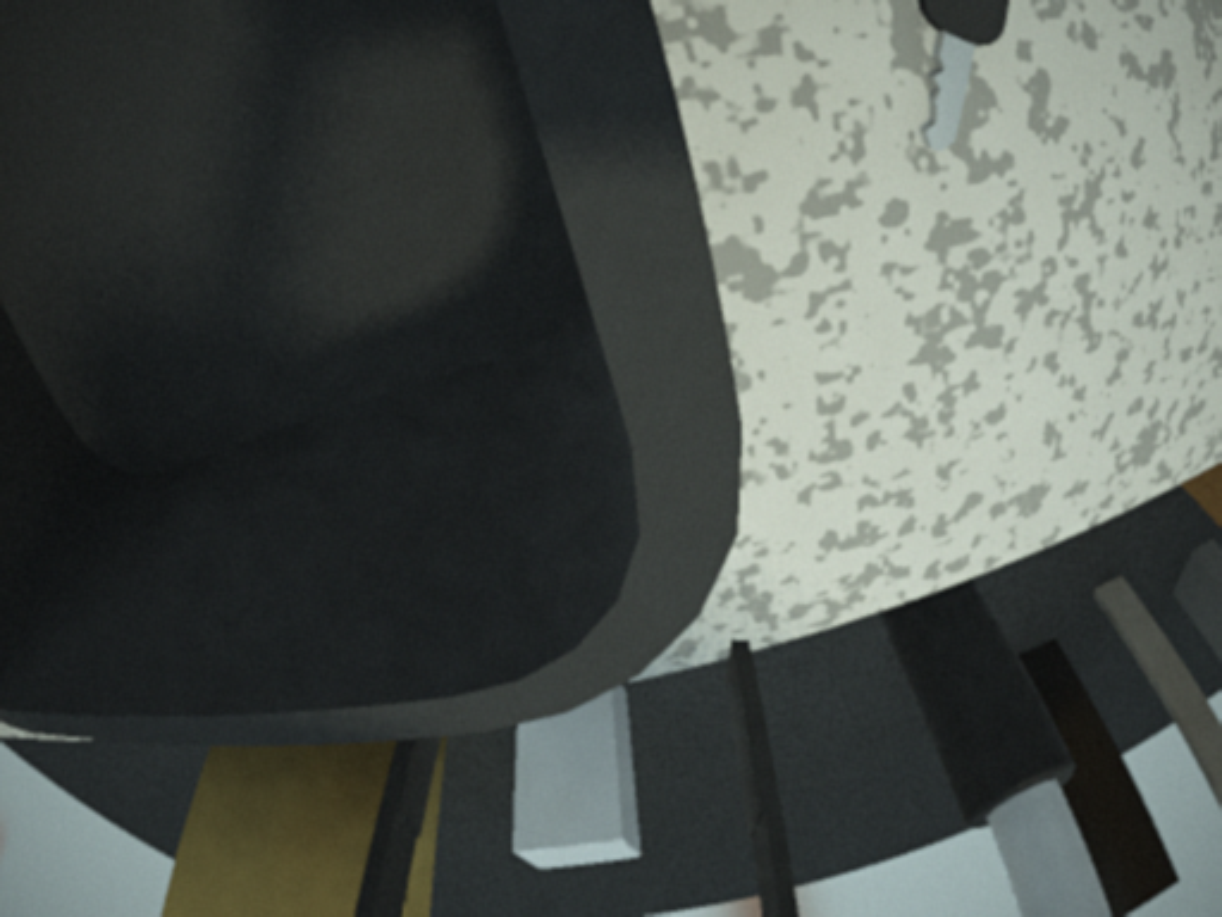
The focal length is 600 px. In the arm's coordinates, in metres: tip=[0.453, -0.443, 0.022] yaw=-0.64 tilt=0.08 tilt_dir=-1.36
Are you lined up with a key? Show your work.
Key: pixel (958, 56)
Where the gripper would land: (582, 565)
Offset right in the picture ≈ 0.080 m
Offset up in the picture ≈ 0.127 m
Picture right, in the arm's axes = (cos(yaw), sin(yaw)) = (cos(-0.64), sin(-0.64)) = (0.802, -0.597)
Picture up, in the arm's axes = (-sin(yaw), cos(yaw)) = (0.597, 0.802)
Move = offset right × picture right + offset up × picture up = 0.080 × (0.802, -0.597) + 0.127 × (0.597, 0.802) = (0.140, 0.054) m
New position = tip + move = (0.453, -0.443) + (0.140, 0.054) = (0.593, -0.389) m
Length of the move = √(0.140² + 0.054²) = 0.150 m
Lined up (within 0.02 m)? 0.150 ≥ 0.02, so no
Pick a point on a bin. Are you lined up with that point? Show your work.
Bin: pixel (349, 366)
Where the gripper would land: (582, 565)
Offset right in the picture ≈ -0.045 m
Offset up in the picture ≈ 0.064 m
Picture right, in the arm's axes = (cos(yaw), sin(yaw)) = (cos(-0.64), sin(-0.64)) = (0.802, -0.597)
Picture up, in the arm's axes = (-sin(yaw), cos(yaw)) = (0.597, 0.802)
Move = offset right × picture right + offset up × picture up = -0.045 × (0.802, -0.597) + 0.064 × (0.597, 0.802) = (0.002, 0.078) m
New position = tip + move = (0.453, -0.443) + (0.002, 0.078) = (0.455, -0.365) m
Length of the move = √(0.002² + 0.078²) = 0.078 m
Lined up (within 0.02 m)? 0.078 ≥ 0.02, so no
